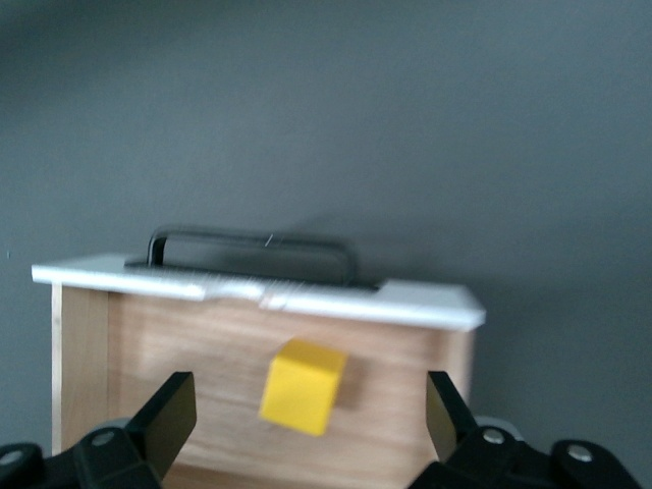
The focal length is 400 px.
Q: How far is point (509, 296) from me, looking through this camera (centimeters)?
A: 40.7
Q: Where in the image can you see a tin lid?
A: Not found.
Q: What's the distance to the light-wood drawer floor at (203, 346) from the camera position (centimeters)?
A: 33.1
